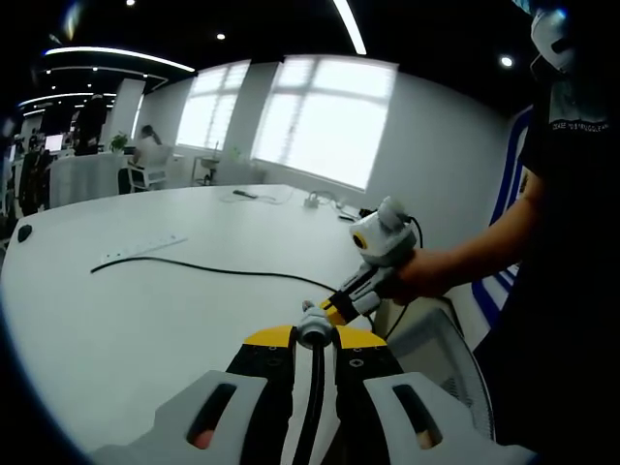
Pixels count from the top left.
lens-to-gland at pixel 312,323 distance - 0.11 m.
camera range to the spot at pixel 334,98 - 2.30 m.
the spot at pixel 370,87 range from camera - 2.09 m.
